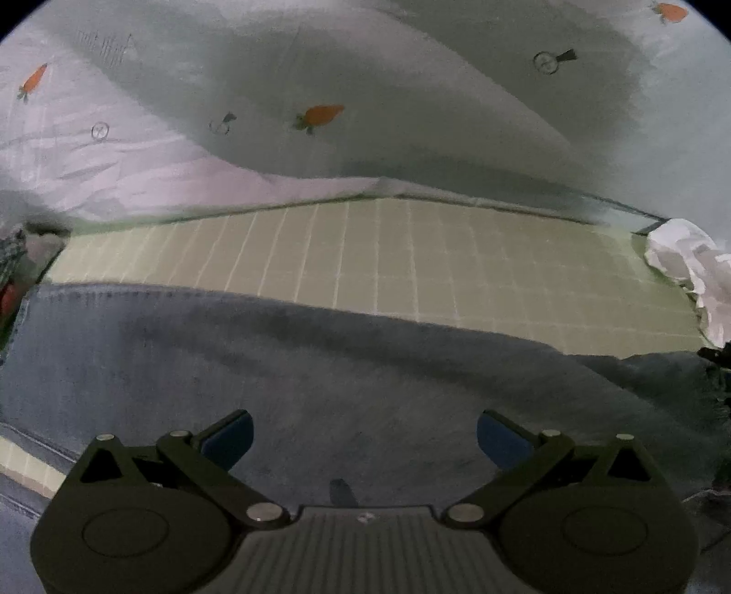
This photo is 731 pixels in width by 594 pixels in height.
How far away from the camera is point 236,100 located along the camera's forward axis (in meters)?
0.314

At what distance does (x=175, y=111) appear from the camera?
317 mm

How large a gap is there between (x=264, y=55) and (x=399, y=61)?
0.145m

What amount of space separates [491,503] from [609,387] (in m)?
0.248

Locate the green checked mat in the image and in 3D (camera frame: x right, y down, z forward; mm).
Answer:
(389, 256), at (24, -82, 360)

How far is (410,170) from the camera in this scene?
401 millimetres

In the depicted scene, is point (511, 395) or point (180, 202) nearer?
point (511, 395)

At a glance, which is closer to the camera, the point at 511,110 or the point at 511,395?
the point at 511,395

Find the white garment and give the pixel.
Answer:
(685, 261)

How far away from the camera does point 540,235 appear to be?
0.401 metres

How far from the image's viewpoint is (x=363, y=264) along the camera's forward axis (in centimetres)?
35.2

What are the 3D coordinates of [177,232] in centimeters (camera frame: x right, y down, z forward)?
(-24.9, -13.1, 38.4)

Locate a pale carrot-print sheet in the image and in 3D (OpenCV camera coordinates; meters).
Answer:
(320,114), at (-0.054, -0.252, 0.334)

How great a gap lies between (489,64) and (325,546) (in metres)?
0.404

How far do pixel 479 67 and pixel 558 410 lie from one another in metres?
0.346

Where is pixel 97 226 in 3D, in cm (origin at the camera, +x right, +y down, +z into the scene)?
(-40.9, -16.0, 37.8)

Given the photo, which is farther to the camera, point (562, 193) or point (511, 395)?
point (562, 193)

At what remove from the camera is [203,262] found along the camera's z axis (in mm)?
351

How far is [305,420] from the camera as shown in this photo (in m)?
0.248

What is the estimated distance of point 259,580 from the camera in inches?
1.63
